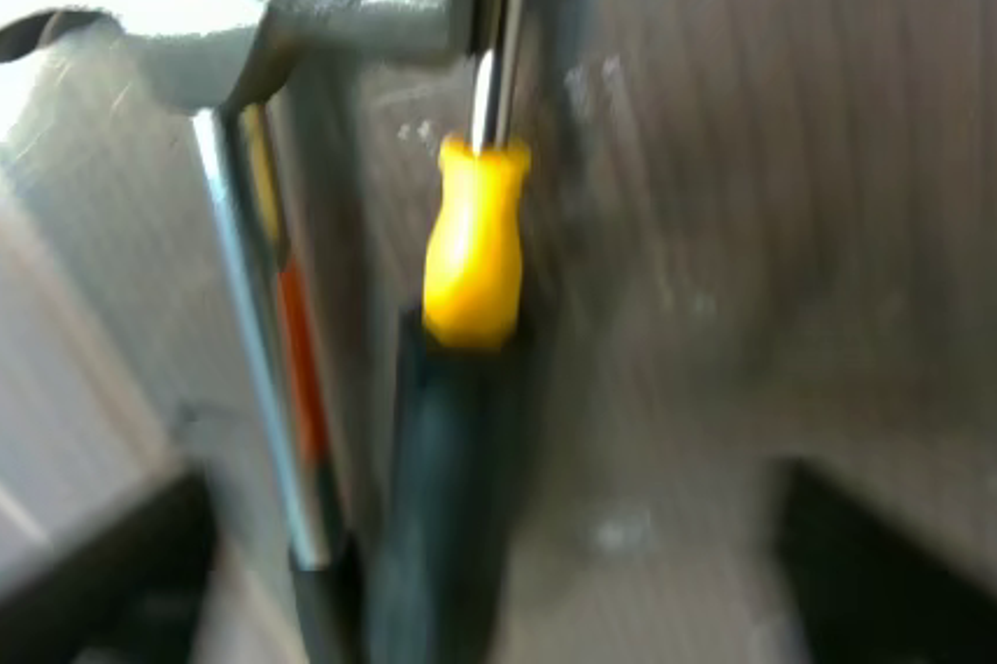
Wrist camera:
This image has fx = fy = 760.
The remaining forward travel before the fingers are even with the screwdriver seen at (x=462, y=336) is 9 mm.
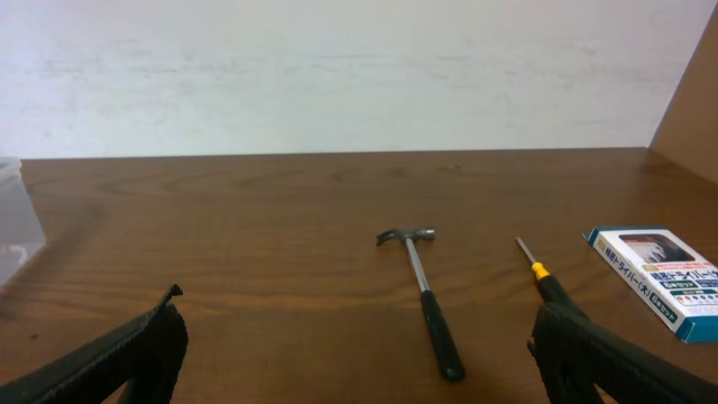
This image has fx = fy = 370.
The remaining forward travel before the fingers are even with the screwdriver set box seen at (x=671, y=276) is 196 mm.
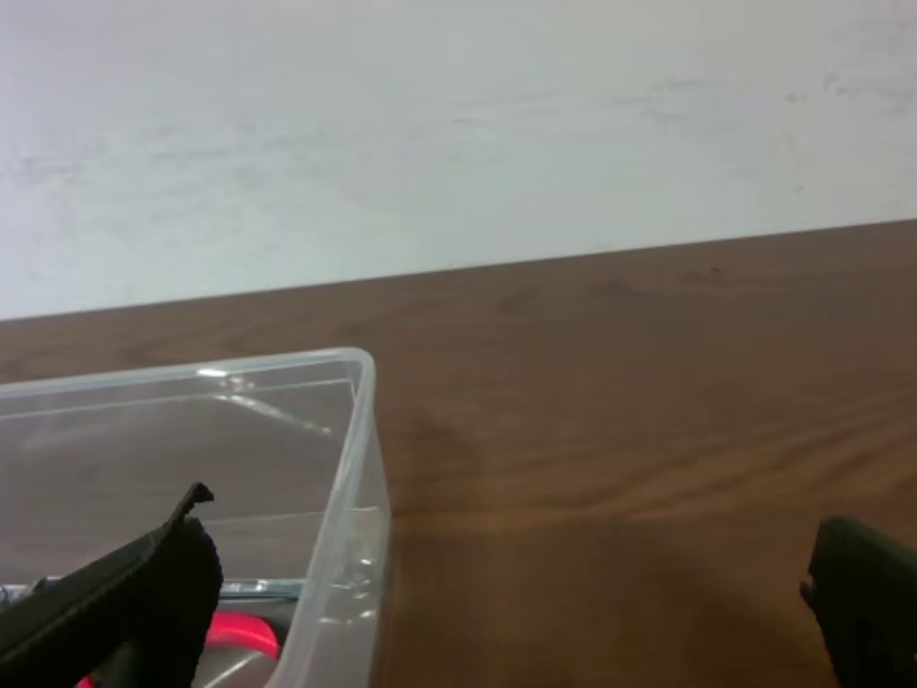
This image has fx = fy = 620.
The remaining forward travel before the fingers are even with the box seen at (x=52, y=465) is 195 mm.
